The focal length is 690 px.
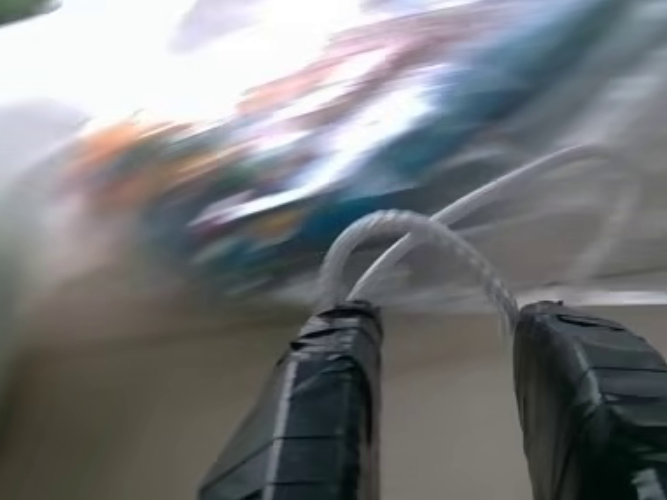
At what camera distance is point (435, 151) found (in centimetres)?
17.4

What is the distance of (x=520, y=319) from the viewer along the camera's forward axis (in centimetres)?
9.4

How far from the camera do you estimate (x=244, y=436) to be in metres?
0.069

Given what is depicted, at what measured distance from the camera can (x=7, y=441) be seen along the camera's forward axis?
0.210 meters

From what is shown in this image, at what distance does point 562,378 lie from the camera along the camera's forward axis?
0.074m

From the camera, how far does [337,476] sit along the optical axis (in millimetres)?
60

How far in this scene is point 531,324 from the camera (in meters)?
0.088

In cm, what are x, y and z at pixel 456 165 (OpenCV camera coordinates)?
(3.1, -2.1, 17.4)

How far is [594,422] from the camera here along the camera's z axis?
0.064 meters

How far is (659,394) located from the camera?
0.215 feet
